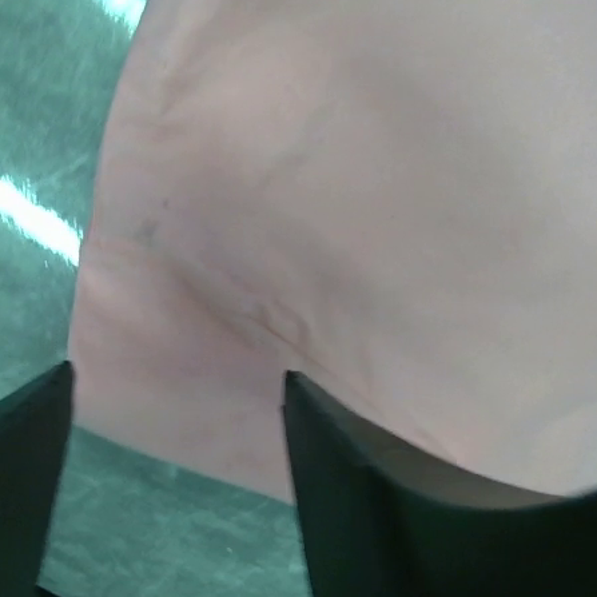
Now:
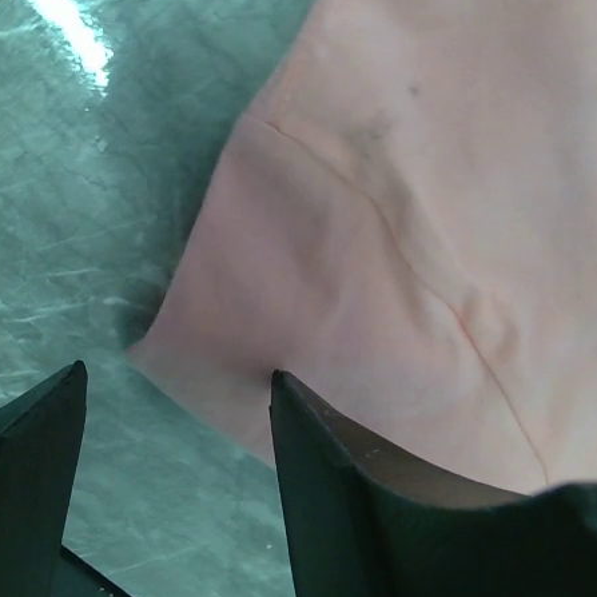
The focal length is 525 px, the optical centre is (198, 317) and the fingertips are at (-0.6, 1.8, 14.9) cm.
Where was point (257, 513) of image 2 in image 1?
[207, 521]
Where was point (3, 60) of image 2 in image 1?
out of view
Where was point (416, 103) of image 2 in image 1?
[166, 210]
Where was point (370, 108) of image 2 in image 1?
[142, 220]
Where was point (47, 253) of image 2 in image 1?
out of view
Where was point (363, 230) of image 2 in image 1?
[171, 288]
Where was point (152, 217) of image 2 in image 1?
[52, 319]
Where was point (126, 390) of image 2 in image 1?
[73, 445]
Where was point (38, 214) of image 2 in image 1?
out of view
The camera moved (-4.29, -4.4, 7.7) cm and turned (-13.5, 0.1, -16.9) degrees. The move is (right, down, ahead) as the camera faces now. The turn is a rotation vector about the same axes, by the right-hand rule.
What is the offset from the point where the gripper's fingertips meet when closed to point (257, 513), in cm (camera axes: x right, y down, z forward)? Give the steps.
In image 1: (207, 521)
Lens distortion: small
With the camera's turn undone = (207, 521) rotated by (13.5, -0.1, 16.9) degrees = (167, 384)
Shift in y = 384 − 513 = -129 px
Pixels from centre = 384 − 317 = 67 px
Depth = (focal length × move down − pixels from centre × move ahead) ÷ shift = (525 × (-4.4) − 67 × 7.7) ÷ (-129) = (-2310 − 515.9) ÷ (-129) = -2825.9 ÷ (-129) = 21.9 cm
Right of the camera = (x − centre x) × depth ÷ focal length = (257 − 198) × 21.9 ÷ 525 = 2.5 cm
Down from the camera = (y − centre y) × depth ÷ focal length = (513 − 317) × 21.9 ÷ 525 = 8.2 cm
From the fingertips = (right, down, depth) − fingertips = (2.5, 8.2, 21.9) − (-0.6, 1.8, 14.9) = (3.1, 6.4, 7.0) cm
Is that point where the fingertips would close? no
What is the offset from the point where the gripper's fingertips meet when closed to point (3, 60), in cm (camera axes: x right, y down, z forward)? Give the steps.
In image 1: out of view, so can't triangulate
Depth by eye ≈ 13.0 cm
Right of the camera = (x − centre x) × depth ÷ focal length = (3 − 198) × 13.0 ÷ 525 = -4.8 cm
Down from the camera = (y − centre y) × depth ÷ focal length = (60 − 317) × 13.0 ÷ 525 = -6.4 cm
From the fingertips = (right, down, depth) − fingertips = (-4.8, -6.4, 13.0) − (-0.6, 1.8, 14.9) = (-4.2, -8.2, -1.9) cm
Is that point where the fingertips would close? no
